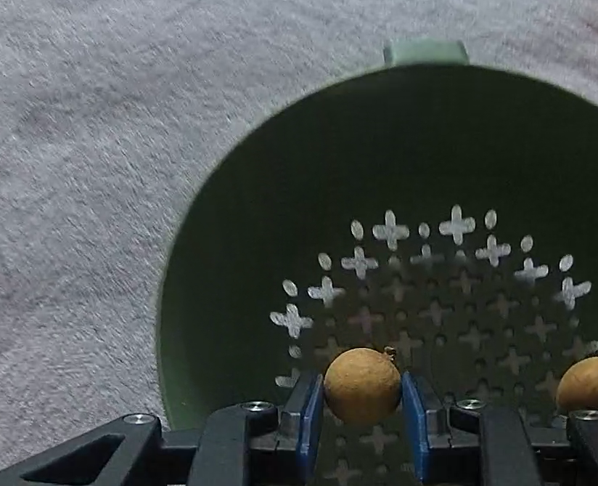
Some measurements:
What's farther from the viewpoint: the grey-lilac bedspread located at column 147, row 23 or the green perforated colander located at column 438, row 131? The grey-lilac bedspread.
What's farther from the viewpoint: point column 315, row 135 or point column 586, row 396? Point column 315, row 135.
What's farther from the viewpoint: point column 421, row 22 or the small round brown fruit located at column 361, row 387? Point column 421, row 22.
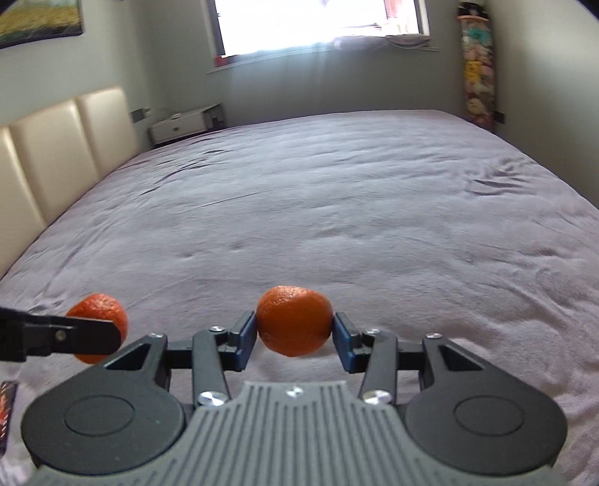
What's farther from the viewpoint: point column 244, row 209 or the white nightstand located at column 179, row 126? The white nightstand located at column 179, row 126.
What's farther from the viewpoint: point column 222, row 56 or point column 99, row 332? Point column 222, row 56.
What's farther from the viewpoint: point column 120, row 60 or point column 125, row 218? Point column 120, row 60.
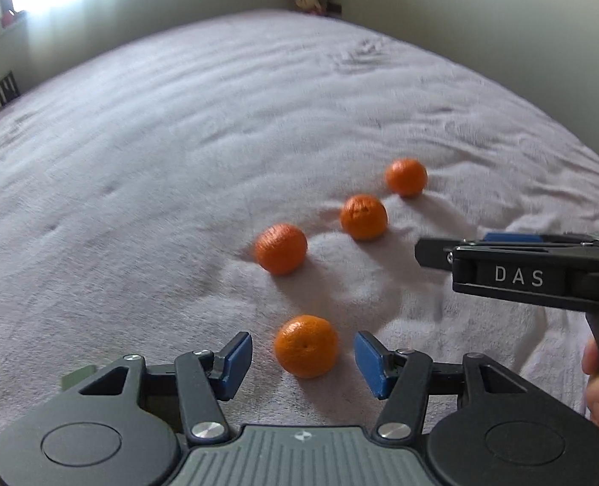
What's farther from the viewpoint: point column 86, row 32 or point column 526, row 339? Point column 86, row 32.
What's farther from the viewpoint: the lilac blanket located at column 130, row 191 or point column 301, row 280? The lilac blanket located at column 130, row 191.
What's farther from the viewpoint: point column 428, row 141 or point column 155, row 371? Point column 428, row 141.
